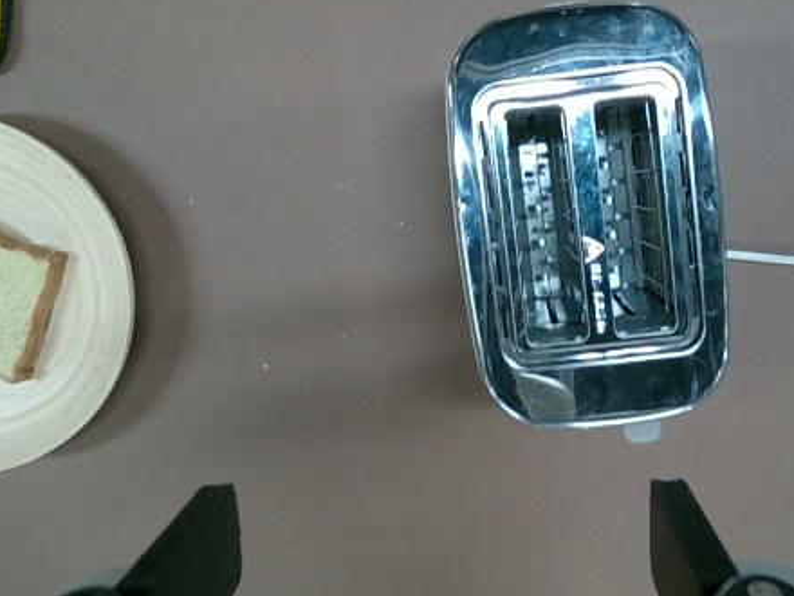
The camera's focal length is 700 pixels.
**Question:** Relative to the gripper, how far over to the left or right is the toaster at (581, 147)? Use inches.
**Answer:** right by 2.6 inches

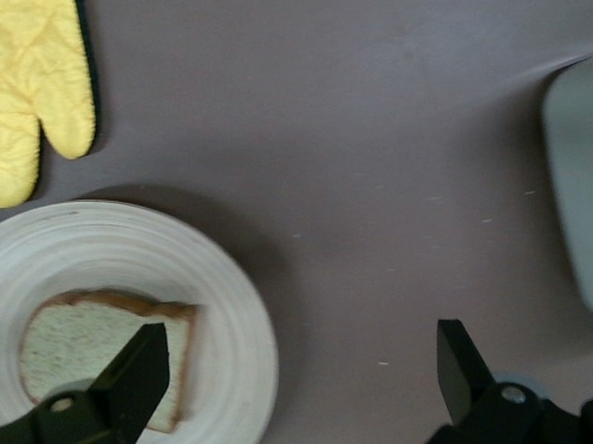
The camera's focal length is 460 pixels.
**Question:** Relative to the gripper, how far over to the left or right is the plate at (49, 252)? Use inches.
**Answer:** left by 9.2 inches

